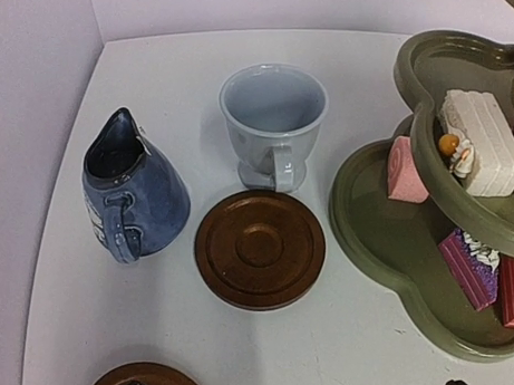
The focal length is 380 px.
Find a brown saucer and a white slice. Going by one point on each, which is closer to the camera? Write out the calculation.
Brown saucer: pixel (259, 241), depth: about 32.0 cm
White slice: pixel (472, 115), depth: about 20.7 cm
Compare the depths: 20.7 < 32.0
Closer: white slice
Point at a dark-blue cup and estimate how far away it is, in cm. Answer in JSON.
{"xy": [137, 202], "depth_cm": 26.7}
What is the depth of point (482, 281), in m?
0.287
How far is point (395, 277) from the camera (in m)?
0.306
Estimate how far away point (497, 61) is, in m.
0.292
